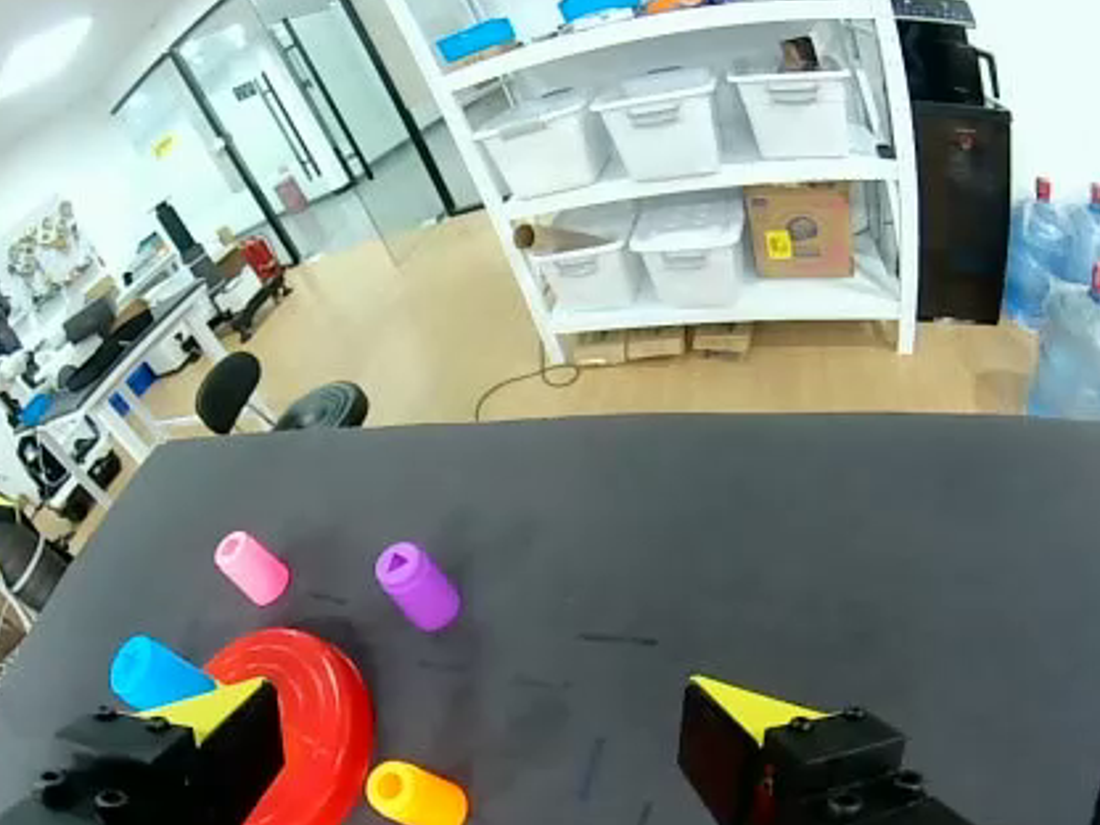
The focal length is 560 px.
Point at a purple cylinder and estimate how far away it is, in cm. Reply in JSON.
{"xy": [411, 577], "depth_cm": 32.0}
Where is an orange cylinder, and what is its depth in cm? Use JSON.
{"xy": [416, 799], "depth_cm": 23.0}
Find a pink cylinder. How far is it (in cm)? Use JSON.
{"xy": [247, 561], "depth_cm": 40.4}
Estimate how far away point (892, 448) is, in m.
0.298
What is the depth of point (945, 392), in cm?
111.9
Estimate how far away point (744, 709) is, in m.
0.088
